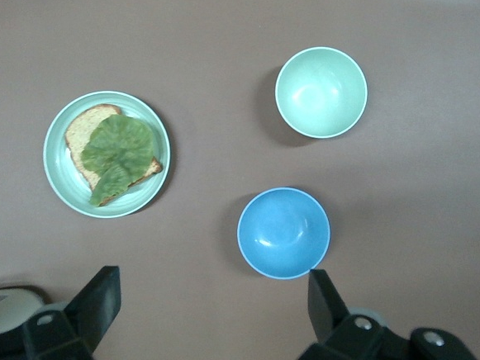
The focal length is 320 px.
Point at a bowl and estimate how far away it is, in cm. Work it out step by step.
Position in the image: (320, 83)
Edges: (275, 92), (367, 92)
Size in the image = 367 - 275 = 92 px
True size ~ 13.5 cm
Distance from the camera = focal length * true size / size in the image = 320 * 13.5 / 92 = 47.0 cm
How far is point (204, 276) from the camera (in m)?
0.523
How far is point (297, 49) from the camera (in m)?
0.524
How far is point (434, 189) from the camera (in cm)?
51.9
